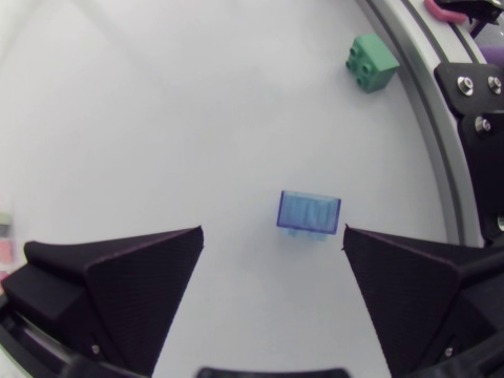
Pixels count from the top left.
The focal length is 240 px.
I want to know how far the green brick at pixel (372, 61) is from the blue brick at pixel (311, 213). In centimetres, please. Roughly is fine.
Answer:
10 cm
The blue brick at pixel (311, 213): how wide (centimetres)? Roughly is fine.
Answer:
2 cm
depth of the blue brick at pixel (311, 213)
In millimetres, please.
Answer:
119 mm
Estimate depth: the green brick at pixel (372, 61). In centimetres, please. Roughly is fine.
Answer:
13 cm
